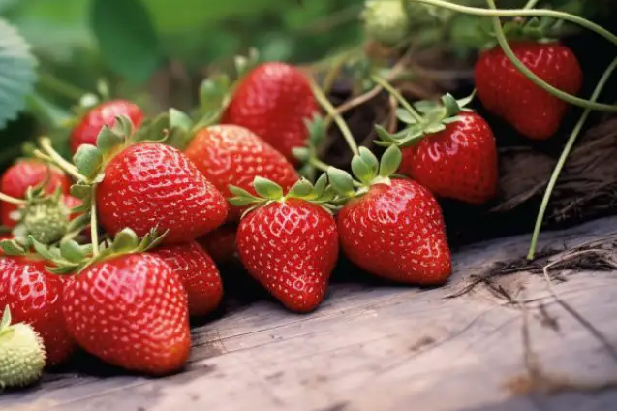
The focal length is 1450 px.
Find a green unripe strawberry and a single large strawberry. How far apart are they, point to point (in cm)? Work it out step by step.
Green unripe strawberry: pixel (9, 353), depth ≈ 41.1 cm
Single large strawberry: pixel (130, 313), depth ≈ 40.5 cm
Difference in the image plane ≈ 3.7 cm
Depth difference = 41.1 - 40.5 = 0.6 cm
Total distance = √(difference in the image plane² + depth difference²) = √(3.7² + 0.6²) = 3.7 cm
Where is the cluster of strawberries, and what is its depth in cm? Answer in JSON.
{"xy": [248, 227], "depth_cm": 43.6}
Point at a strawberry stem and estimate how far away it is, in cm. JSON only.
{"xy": [503, 35], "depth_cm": 44.1}
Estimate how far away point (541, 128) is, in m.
0.46
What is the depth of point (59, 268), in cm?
42.1
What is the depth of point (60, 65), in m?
0.67
